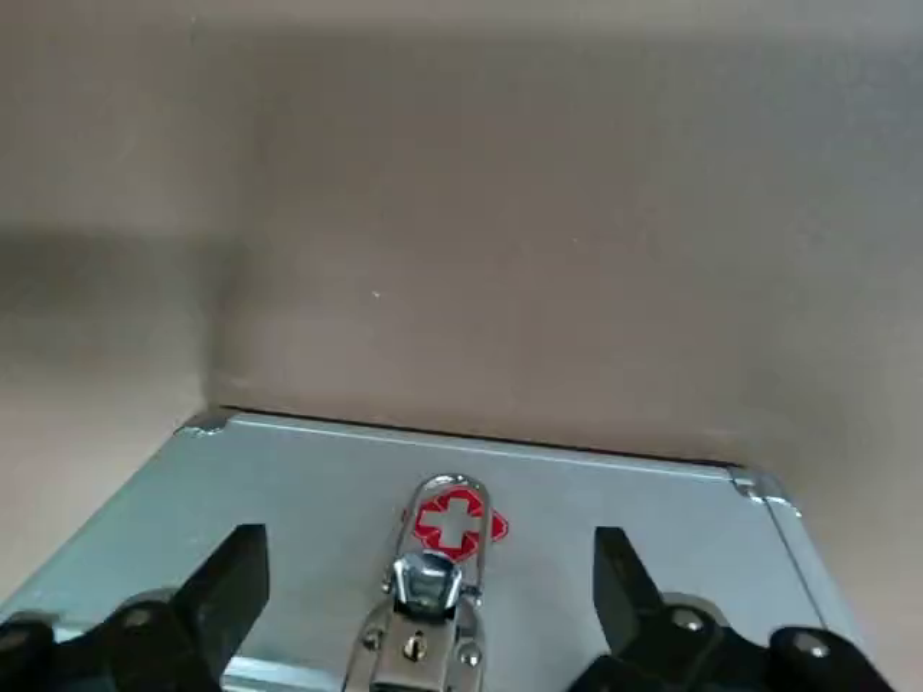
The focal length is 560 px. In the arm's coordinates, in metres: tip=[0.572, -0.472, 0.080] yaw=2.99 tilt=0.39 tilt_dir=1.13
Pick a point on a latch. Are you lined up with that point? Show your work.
Latch: pixel (431, 583)
Going straight down, the gripper lands at: (470, 380)
Error right in the picture ≈ 0.000 m
Error up in the picture ≈ -0.009 m
Picture right, in the arm's axes = (cos(yaw), sin(yaw)) = (cos(2.99), sin(2.99)) = (-0.989, 0.151)
Picture up, in the arm's axes = (-sin(yaw), cos(yaw)) = (-0.151, -0.989)
Move = error right × picture right + error up × picture up = 0.000 × (-0.989, 0.151) + (-0.009) × (-0.151, -0.989) = (0.001, 0.009) m
Goal = tip + move = (0.572, -0.472) + (0.001, 0.009) = (0.573, -0.463) m
Distance to move = √(0.001² + 0.009²) = 0.009 m
Lined up (within 0.02 m)? 0.009 < 0.02, so yes
